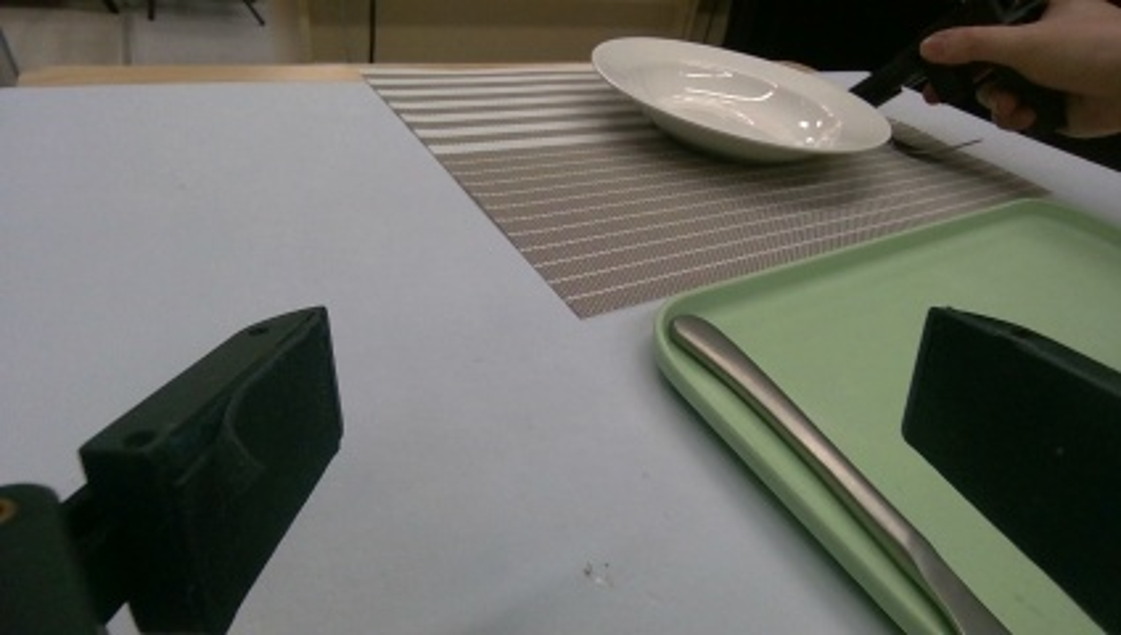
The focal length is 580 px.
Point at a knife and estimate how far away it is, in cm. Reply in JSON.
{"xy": [694, 334], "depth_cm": 21.9}
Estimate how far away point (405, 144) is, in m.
0.330
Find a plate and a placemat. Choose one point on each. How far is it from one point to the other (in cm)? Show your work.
Plate: at (749, 109), depth ≈ 46.1 cm
Placemat: at (641, 218), depth ≈ 30.7 cm
Difference in the image plane ≈ 15.8 cm
Depth difference = 46.1 − 30.7 = 15.4 cm
Total distance = √(difference in the image plane² + depth difference²) = √(15.8² + 15.4²) = 22.1 cm
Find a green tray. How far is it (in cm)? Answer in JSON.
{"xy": [1016, 263], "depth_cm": 33.3}
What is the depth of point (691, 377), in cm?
20.9
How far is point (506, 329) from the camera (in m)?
0.221
